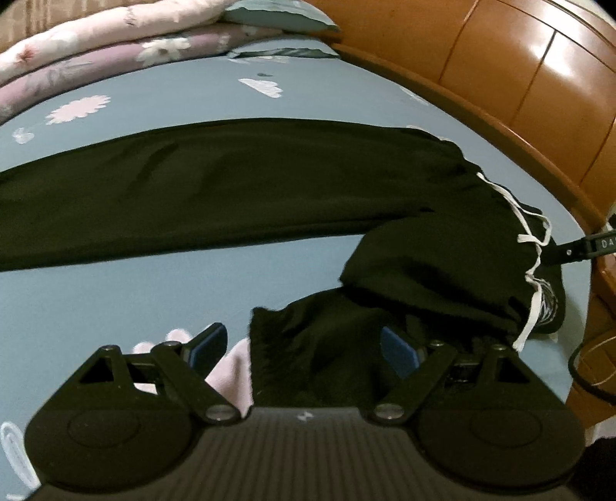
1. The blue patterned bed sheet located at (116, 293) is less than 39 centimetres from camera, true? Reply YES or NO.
YES
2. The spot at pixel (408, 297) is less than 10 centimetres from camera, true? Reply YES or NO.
NO
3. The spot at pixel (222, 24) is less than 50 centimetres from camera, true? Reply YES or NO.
NO
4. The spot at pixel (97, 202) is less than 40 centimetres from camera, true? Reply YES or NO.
YES
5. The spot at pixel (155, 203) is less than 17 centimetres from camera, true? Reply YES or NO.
NO
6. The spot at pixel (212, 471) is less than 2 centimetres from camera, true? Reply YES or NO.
NO
